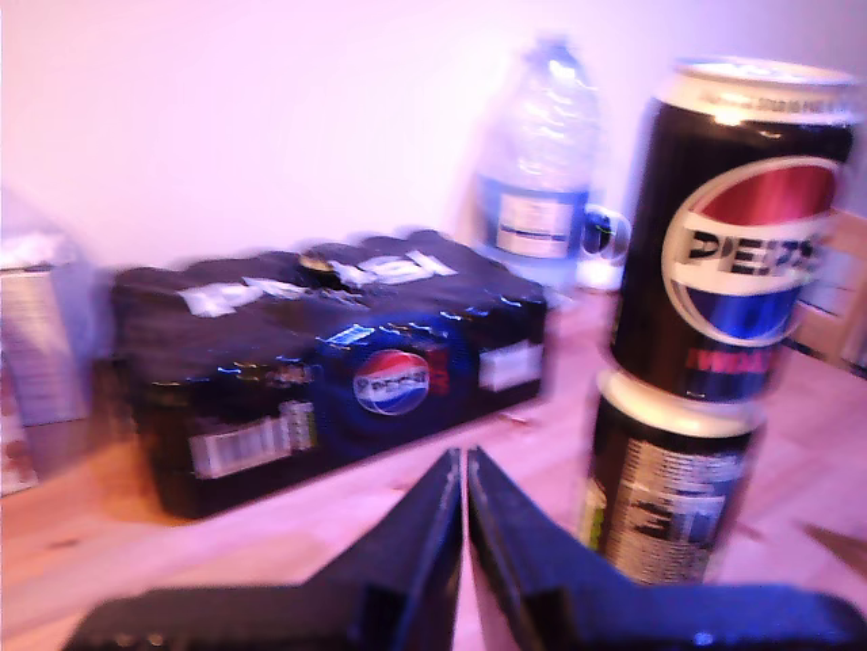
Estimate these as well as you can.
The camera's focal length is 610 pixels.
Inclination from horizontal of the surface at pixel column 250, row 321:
1 degree
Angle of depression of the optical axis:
26 degrees
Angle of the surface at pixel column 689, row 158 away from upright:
3 degrees
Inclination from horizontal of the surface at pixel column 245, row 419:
84 degrees
